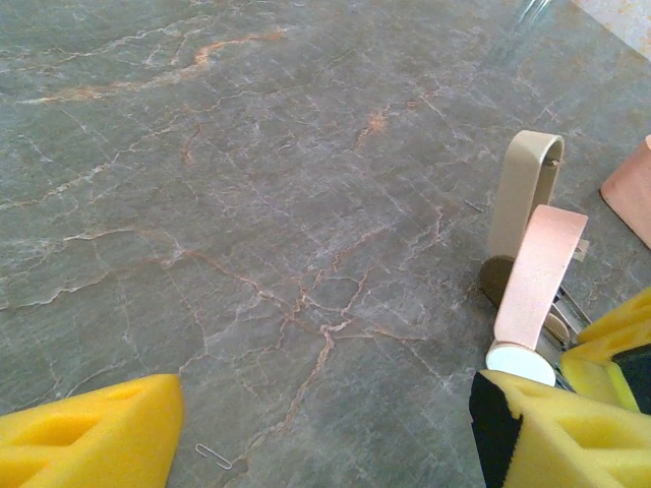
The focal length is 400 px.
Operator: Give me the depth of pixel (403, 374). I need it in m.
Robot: The depth is 0.158 m.
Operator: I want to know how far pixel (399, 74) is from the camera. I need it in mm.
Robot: Roughly 304 mm.
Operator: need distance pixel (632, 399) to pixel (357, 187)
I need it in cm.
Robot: Just about 14.3 cm.
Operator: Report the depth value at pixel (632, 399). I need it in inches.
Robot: It's 4.7 in away.
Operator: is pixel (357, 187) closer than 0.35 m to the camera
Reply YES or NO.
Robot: YES
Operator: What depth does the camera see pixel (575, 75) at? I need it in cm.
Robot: 43.2 cm.
